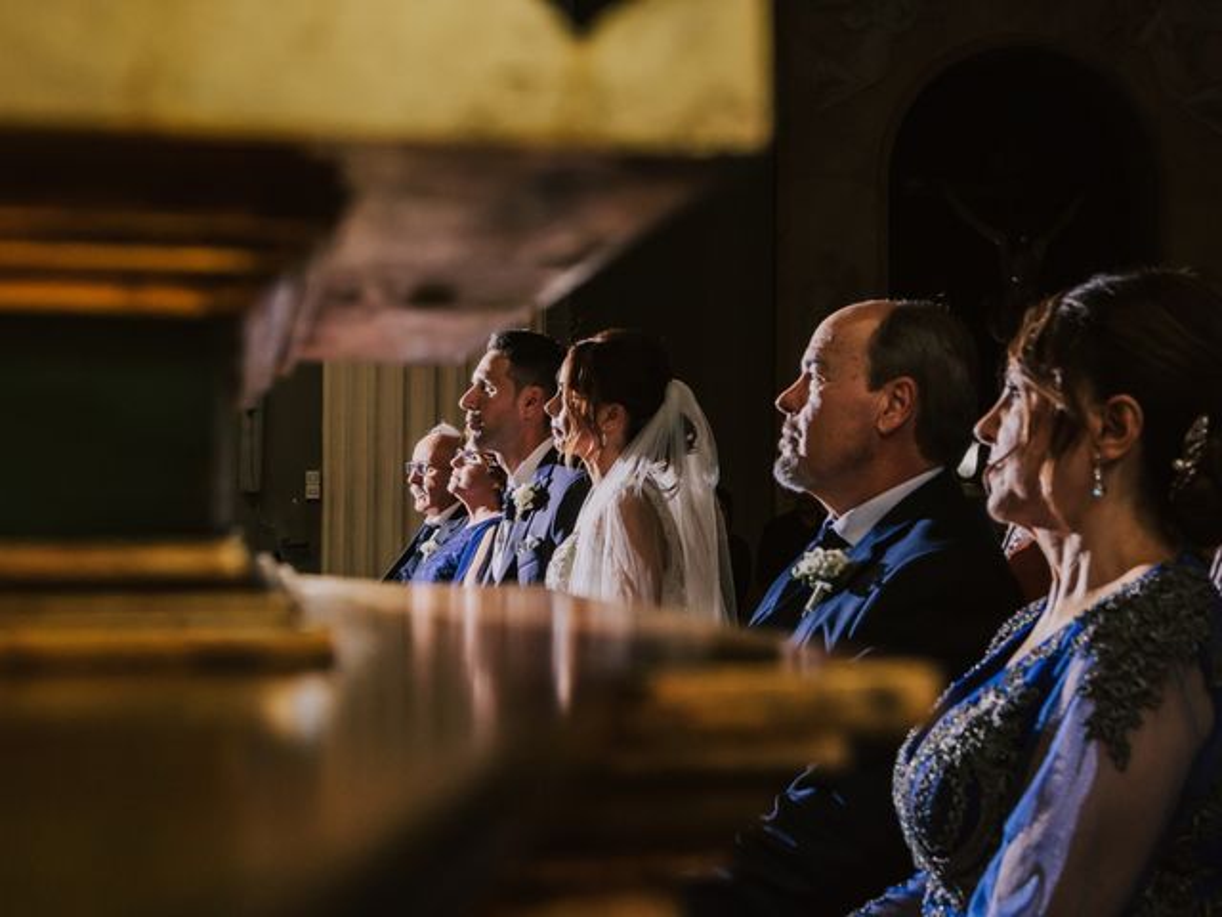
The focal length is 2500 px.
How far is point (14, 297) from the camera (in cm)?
204.2
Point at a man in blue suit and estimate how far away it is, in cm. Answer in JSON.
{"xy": [888, 491], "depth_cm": 376.6}
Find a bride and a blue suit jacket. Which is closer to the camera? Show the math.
Bride: pixel (638, 480), depth: about 465.6 cm
Blue suit jacket: pixel (909, 585), depth: about 351.0 cm
Comparison: 351.0 < 465.6
Answer: blue suit jacket
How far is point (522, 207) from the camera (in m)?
2.04
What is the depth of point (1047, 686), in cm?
306.2
